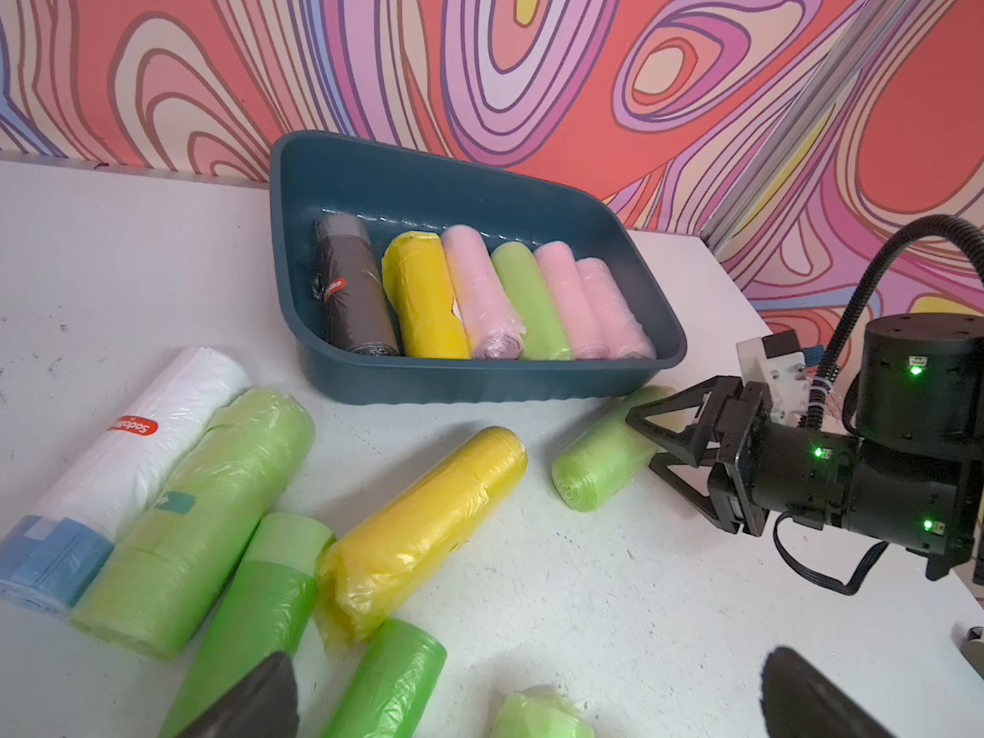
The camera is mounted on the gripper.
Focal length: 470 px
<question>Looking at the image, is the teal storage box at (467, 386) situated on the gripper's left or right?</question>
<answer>left</answer>
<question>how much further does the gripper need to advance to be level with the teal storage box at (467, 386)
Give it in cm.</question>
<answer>26.1</answer>
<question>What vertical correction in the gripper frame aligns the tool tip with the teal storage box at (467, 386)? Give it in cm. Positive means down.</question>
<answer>5.4</answer>
